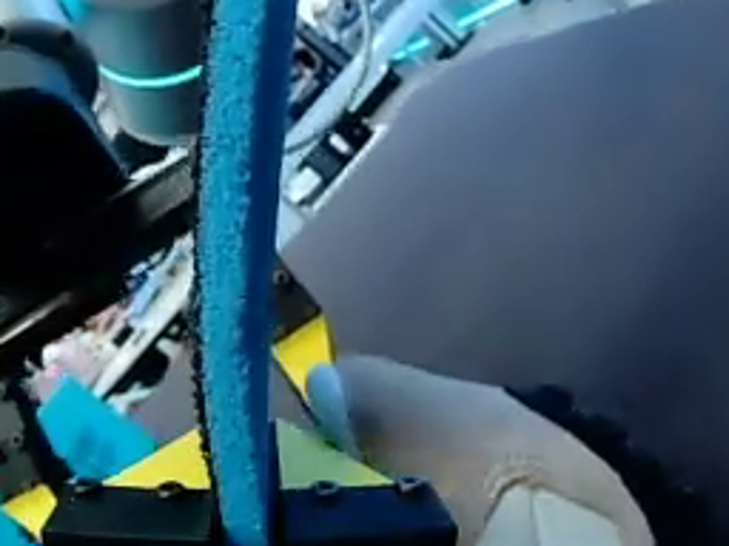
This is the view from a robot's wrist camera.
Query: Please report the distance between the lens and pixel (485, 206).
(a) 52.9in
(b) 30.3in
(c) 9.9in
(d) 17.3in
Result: d
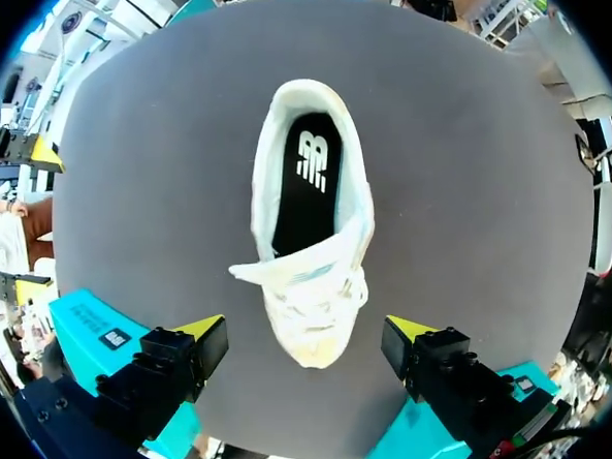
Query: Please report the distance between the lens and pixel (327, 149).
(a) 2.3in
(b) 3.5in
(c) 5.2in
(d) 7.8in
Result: d
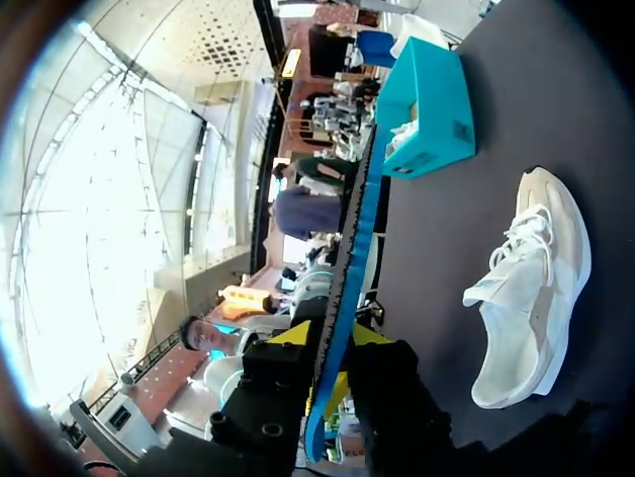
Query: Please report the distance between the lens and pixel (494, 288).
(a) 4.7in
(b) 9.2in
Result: a
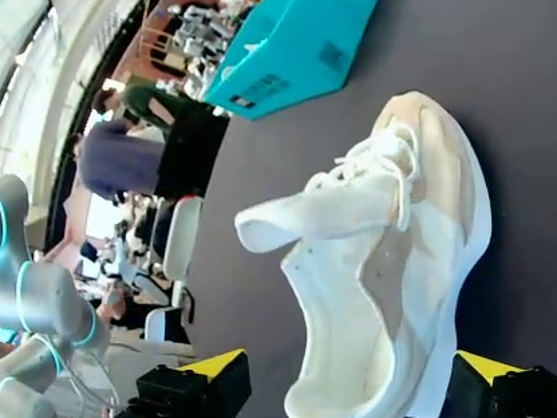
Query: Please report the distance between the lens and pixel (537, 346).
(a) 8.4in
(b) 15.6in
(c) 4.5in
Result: c
